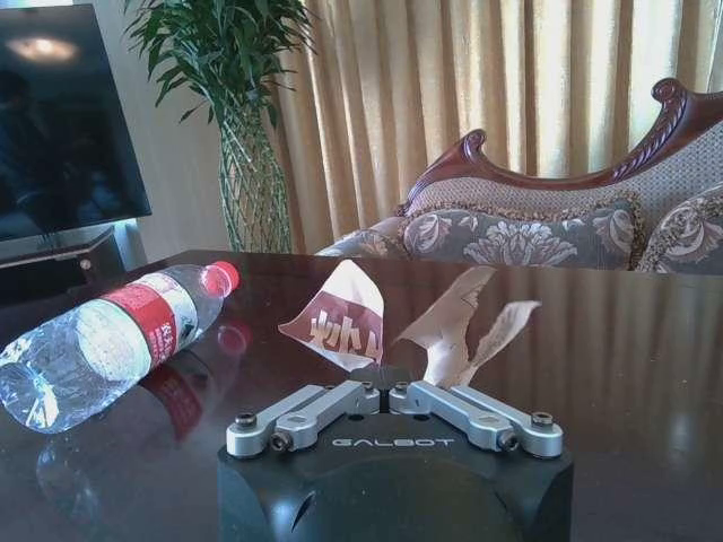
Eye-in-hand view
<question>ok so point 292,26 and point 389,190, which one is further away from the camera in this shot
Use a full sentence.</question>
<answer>When point 292,26 and point 389,190 are compared by camera distance, the farther is point 389,190.</answer>
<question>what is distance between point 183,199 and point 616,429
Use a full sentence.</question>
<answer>The segment joining point 183,199 and point 616,429 has a length of 2.77 m.</answer>
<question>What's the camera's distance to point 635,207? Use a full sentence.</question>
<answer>The distance from the camera to point 635,207 comes out to 1.20 m.</answer>
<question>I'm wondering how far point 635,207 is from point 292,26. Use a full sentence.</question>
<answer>The distance from point 292,26 to point 635,207 is 1.71 m.</answer>
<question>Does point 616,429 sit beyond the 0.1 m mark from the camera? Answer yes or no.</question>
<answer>yes</answer>
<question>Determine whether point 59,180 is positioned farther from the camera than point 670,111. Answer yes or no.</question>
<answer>yes</answer>
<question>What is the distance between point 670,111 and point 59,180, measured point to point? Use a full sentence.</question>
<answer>The vector from point 670,111 to point 59,180 has a length of 2.39 m.</answer>
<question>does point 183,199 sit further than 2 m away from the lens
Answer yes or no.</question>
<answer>yes</answer>
